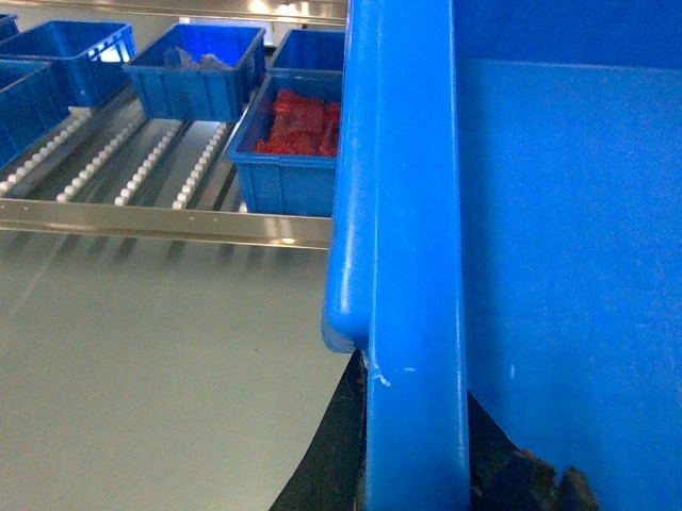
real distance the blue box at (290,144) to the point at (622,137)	38.4 inches.
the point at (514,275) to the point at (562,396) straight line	2.6 inches.
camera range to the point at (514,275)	9.2 inches.
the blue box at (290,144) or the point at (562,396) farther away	The blue box at (290,144).
